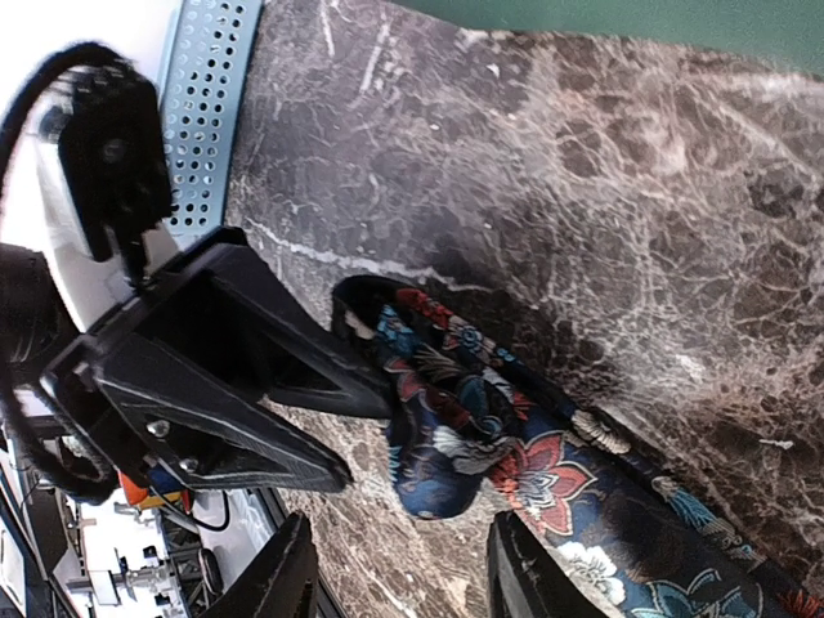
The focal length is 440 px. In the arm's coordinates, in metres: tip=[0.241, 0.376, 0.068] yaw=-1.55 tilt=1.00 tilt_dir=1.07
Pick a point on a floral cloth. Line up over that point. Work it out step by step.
Floral cloth: at (479, 417)
Going straight down, the gripper lands at: (474, 505)
Error right in the image ≈ -0.009 m
Error up in the image ≈ 0.022 m
Image right, in the arm's axes = (cos(yaw), sin(yaw)) = (cos(-1.55), sin(-1.55)) = (0.021, -1.000)
Image up, in the arm's axes = (-sin(yaw), cos(yaw)) = (1.000, 0.021)
Move = error right × image right + error up × image up = -0.009 × (0.021, -1.000) + 0.022 × (1.000, 0.021) = (0.022, 0.009) m
Goal = tip + move = (0.241, 0.376) + (0.022, 0.009) = (0.263, 0.385) m
Distance to move = √(0.022² + 0.009²) = 0.024 m
Lined up to begin with (within 0.02 m)? 0.024 ≥ 0.02, so no
